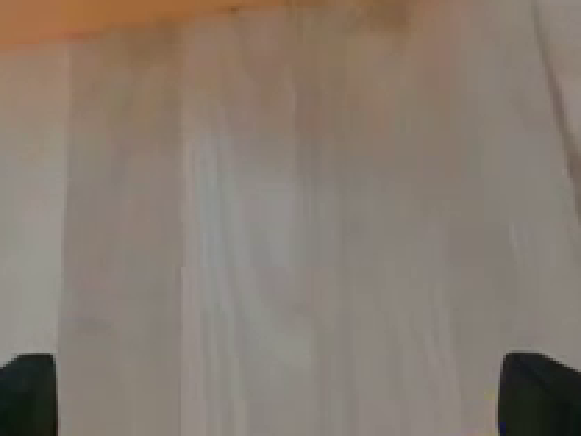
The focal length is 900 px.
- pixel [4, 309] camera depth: 33.1 cm
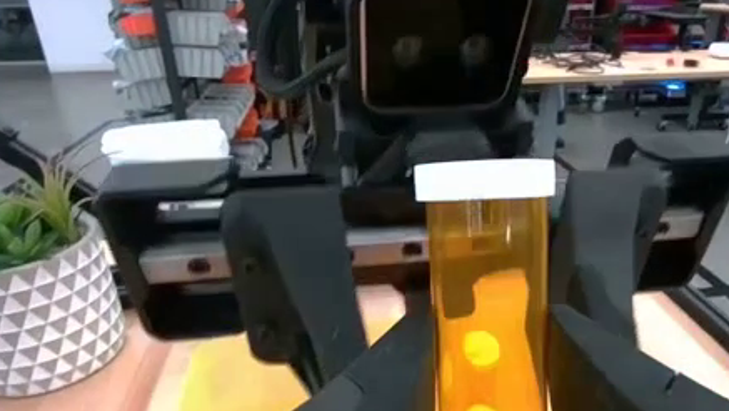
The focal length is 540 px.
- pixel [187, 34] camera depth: 252.0 cm
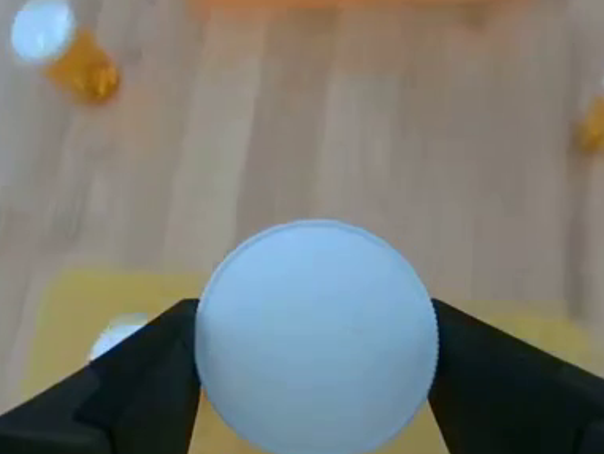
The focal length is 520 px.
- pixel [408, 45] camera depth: 33.1 cm
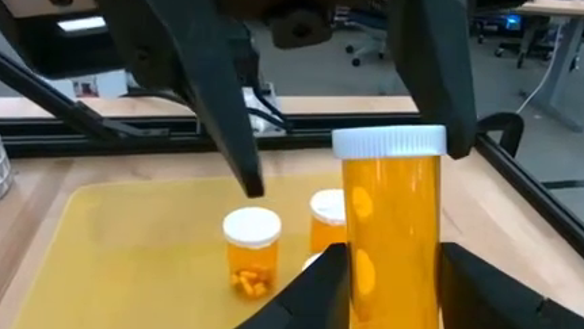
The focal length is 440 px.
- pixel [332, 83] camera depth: 320.6 cm
